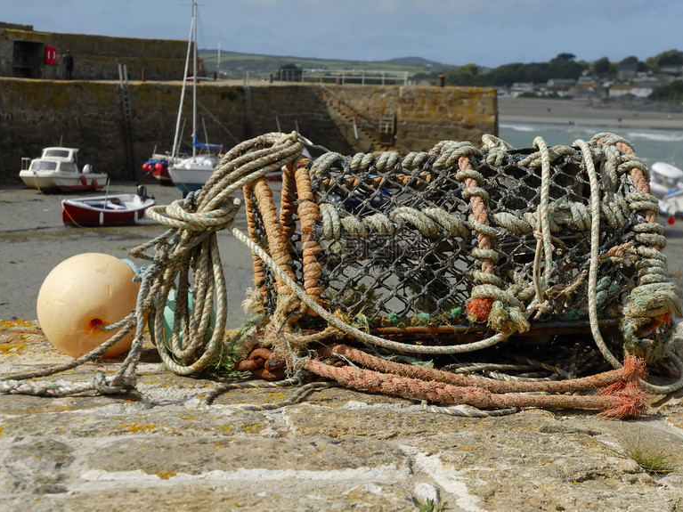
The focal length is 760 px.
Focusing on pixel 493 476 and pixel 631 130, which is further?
pixel 631 130

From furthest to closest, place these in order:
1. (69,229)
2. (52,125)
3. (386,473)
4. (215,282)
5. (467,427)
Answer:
(52,125) > (69,229) > (215,282) > (467,427) > (386,473)

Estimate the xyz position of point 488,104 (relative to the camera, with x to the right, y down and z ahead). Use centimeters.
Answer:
(552, -568, 2836)

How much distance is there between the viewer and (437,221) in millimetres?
3496

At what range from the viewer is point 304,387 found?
3464mm

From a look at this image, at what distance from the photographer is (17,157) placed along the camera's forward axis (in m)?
24.4

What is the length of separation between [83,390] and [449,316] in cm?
168

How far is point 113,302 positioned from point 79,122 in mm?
23813

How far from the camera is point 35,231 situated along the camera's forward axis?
16.1 m

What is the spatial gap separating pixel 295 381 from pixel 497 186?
53.8 inches

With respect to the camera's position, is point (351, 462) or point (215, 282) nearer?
point (351, 462)

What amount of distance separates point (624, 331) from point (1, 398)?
2.75 meters

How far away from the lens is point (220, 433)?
2741 mm

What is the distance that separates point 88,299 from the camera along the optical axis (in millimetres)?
3704

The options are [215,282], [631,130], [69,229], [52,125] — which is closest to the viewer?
[215,282]

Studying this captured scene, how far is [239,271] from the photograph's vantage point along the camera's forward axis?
40.5 ft

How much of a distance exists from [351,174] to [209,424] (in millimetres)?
1481

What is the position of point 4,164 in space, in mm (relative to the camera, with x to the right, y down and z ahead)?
(-10627, -2889, 24018)

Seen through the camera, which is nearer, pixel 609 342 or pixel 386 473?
pixel 386 473

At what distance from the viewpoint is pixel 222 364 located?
3.73m

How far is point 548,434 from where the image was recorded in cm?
294

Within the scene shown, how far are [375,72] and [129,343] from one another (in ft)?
100

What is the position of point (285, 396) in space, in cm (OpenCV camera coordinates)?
(-25, 63, 339)
